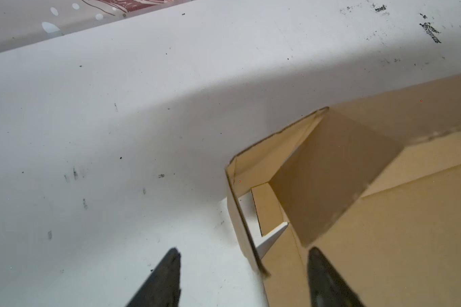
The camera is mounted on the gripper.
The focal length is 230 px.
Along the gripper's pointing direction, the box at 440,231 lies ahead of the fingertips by 119 mm.
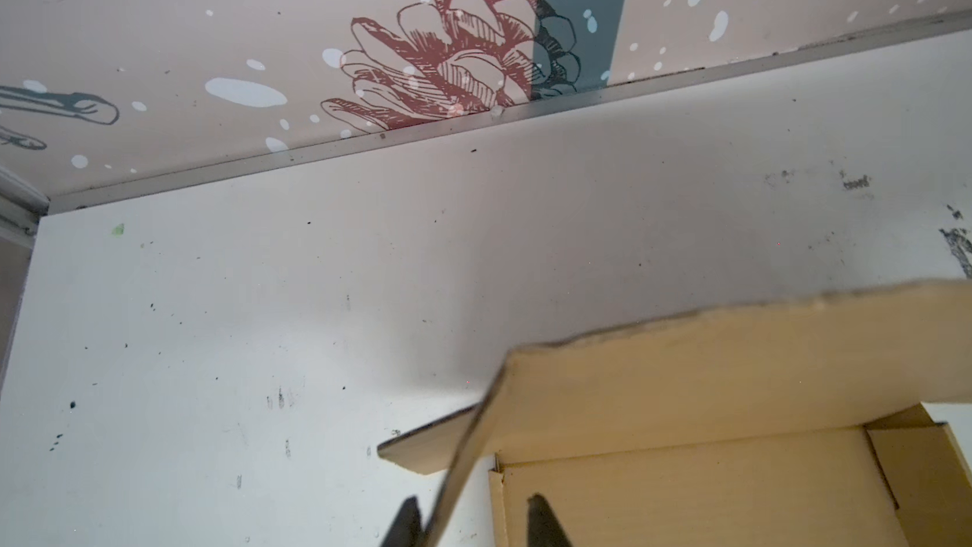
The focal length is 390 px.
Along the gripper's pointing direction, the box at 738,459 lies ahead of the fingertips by 136 mm.
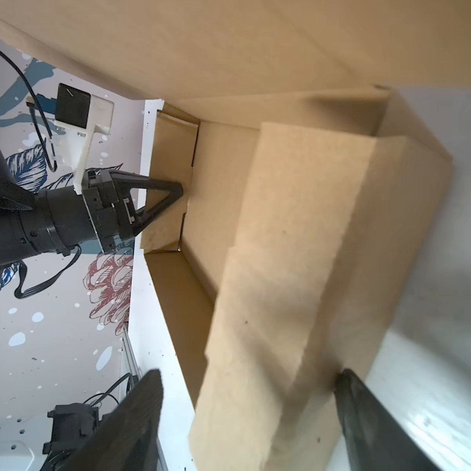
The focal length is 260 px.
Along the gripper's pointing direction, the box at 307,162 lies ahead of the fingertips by 22 mm.
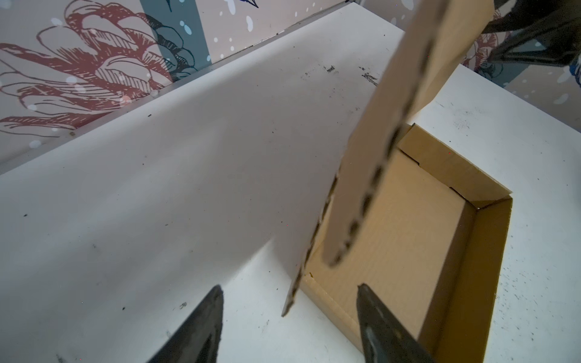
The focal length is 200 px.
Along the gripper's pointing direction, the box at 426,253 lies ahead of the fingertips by 140 mm.
